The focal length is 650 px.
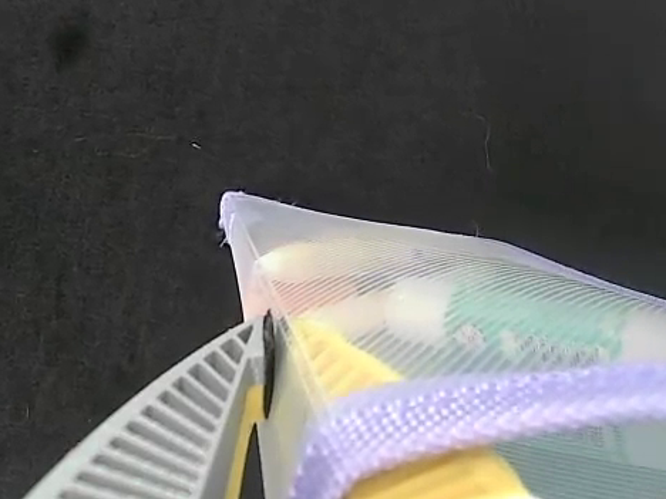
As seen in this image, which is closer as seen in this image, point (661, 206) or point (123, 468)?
point (123, 468)

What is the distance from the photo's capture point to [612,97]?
0.31 meters

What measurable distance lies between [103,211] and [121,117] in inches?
1.52

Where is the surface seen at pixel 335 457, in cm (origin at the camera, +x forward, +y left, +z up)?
(9.0, 0.0, -2.9)

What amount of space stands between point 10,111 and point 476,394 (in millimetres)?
227

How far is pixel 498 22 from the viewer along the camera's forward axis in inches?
11.59

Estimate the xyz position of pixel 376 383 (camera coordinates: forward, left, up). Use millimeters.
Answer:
(105, -7, -22)

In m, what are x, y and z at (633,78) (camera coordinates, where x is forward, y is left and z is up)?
(0.310, -0.146, 0.083)

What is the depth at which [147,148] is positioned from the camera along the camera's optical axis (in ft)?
0.87

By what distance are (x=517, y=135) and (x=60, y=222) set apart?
0.663 ft

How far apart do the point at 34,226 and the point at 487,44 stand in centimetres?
20.9

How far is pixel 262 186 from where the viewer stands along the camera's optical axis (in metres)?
0.28

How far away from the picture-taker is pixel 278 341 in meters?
0.14

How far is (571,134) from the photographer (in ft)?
1.00

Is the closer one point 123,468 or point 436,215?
point 123,468

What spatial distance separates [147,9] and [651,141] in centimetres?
24.1

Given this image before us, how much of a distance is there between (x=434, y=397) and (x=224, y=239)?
186 mm

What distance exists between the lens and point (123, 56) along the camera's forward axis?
0.26m

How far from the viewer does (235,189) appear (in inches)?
10.72

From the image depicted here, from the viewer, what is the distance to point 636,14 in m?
0.31
